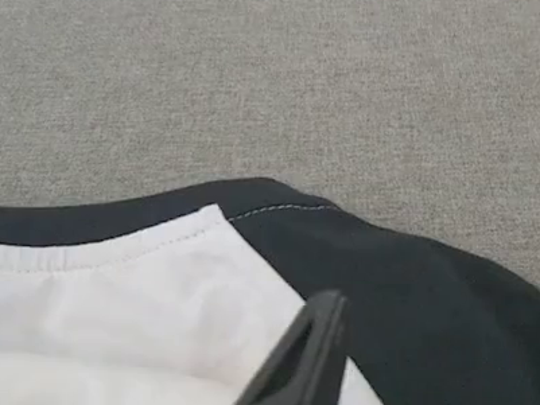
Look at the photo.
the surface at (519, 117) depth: 26 cm
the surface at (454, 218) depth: 23 cm
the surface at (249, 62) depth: 31 cm
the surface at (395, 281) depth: 19 cm
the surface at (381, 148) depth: 26 cm
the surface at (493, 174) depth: 24 cm
